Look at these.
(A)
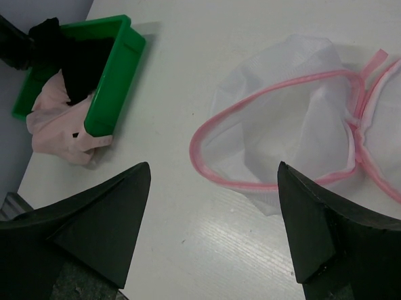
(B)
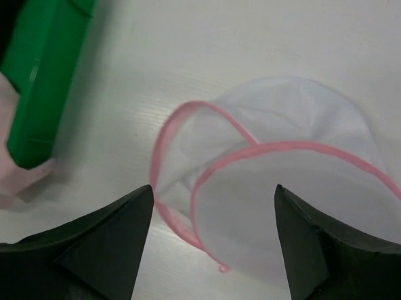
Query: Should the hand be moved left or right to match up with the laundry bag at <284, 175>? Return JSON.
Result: {"result": "right"}
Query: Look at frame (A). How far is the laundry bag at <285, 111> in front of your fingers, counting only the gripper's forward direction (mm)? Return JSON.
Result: {"result_mm": 148}
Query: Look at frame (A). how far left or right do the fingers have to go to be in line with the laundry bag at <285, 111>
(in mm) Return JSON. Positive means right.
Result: {"right_mm": 79}
